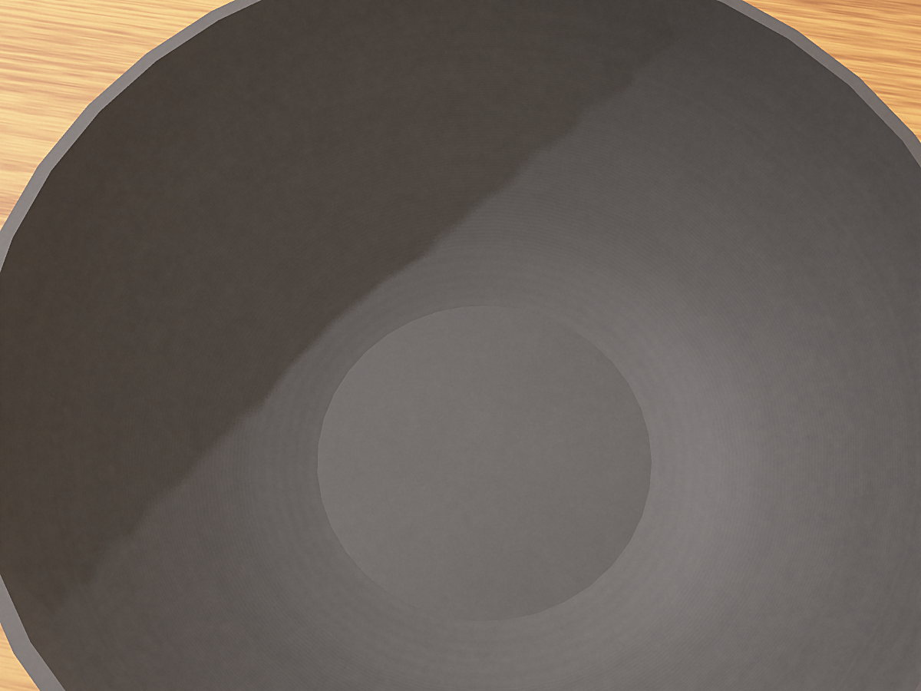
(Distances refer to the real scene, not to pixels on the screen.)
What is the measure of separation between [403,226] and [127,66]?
0.323 ft

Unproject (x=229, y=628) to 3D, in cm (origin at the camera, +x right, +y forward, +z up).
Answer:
(-4.6, 23.3, -5.7)

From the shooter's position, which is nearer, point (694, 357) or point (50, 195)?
point (50, 195)

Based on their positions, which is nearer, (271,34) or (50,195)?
(50,195)

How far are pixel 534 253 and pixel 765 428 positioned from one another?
2.73 inches

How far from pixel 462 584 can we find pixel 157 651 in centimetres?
6.6

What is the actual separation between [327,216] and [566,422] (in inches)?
2.93

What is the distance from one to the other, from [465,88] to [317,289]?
59 mm

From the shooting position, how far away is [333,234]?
27.6 centimetres

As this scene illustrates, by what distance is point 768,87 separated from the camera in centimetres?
24.6

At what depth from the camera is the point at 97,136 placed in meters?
0.232

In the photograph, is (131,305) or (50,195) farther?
(131,305)

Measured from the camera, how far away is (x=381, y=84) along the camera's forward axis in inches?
10.53

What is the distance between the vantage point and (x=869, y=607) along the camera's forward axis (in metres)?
0.212

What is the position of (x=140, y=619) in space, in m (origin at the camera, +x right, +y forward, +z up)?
(-0.061, 0.220, -0.052)

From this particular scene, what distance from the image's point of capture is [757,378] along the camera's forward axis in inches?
10.14

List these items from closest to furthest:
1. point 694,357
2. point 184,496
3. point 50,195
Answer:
point 50,195, point 184,496, point 694,357

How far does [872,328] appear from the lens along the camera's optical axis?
0.238 metres

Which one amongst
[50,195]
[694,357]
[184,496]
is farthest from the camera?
[694,357]

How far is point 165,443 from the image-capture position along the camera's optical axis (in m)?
0.248

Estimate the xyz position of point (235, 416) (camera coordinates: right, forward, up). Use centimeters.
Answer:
(-5.1, 26.1, -1.6)

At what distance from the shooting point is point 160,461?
0.806 feet

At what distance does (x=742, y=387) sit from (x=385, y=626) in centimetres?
9.5
